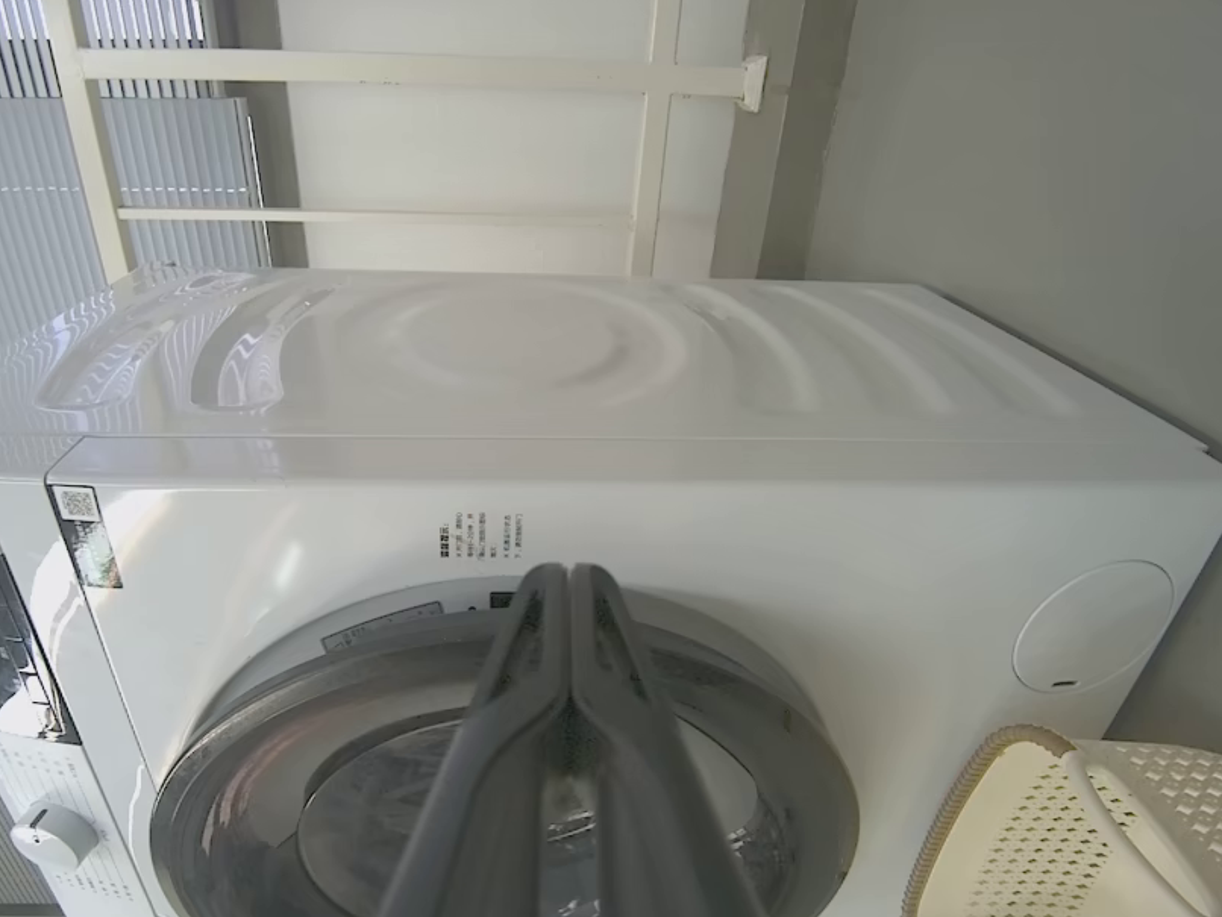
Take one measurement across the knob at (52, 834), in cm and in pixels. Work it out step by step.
True span ≈ 4.7 cm
Opposite edges: (28, 812), (81, 861)
Apparent span = √((81 - 28)² + (861 - 812)²) = 72 px
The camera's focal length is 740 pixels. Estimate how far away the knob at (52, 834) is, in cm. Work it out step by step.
Distance from the camera = focal length × true span / apparent span = 740 × 4.7 / 72 = 48.3 cm
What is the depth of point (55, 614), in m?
0.40
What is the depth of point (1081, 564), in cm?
42.9
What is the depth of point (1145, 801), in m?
0.34
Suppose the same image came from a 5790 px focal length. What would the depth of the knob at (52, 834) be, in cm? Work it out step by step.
Distance from the camera = focal length × true span / apparent span = 5790 × 4.7 / 72 = 378.0 cm
